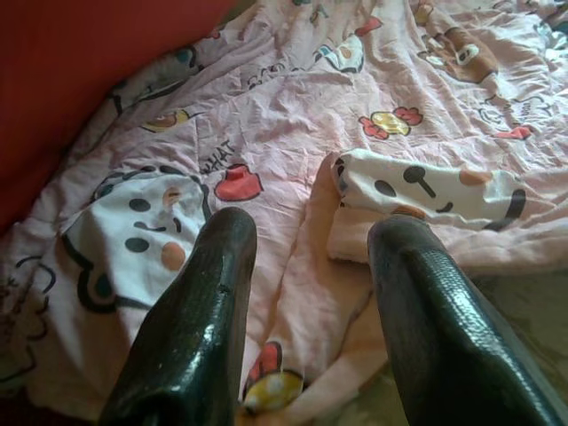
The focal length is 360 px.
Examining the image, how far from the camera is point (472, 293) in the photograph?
6.3 cm

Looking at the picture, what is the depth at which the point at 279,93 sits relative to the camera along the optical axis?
0.562 metres

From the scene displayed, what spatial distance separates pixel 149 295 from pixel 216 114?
282 millimetres

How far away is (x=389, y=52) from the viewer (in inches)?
27.61

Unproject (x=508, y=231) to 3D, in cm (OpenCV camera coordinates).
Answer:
(18.0, 1.4, 28.6)

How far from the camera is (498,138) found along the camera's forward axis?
0.526 metres

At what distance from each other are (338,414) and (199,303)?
322 mm

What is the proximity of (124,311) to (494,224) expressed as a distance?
0.337m

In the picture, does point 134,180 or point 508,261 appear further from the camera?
point 134,180

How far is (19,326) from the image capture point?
36.1cm

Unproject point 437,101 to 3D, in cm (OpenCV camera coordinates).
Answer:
(27.0, -20.0, 63.0)

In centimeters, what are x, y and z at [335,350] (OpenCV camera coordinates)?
(4.4, 12.1, 31.5)

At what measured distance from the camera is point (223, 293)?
6.5 cm

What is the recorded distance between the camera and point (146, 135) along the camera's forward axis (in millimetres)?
495

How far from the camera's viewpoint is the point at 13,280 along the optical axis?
378 millimetres

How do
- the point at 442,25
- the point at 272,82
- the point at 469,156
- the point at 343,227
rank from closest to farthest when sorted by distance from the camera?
the point at 343,227 → the point at 469,156 → the point at 272,82 → the point at 442,25

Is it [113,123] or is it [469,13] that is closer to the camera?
[113,123]

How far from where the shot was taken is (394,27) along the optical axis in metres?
0.762

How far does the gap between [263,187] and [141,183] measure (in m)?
0.147

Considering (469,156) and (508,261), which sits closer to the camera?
(508,261)

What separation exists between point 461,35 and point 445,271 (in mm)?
915

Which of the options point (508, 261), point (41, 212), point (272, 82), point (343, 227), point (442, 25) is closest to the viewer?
point (508, 261)

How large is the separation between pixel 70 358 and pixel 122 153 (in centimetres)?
25.9
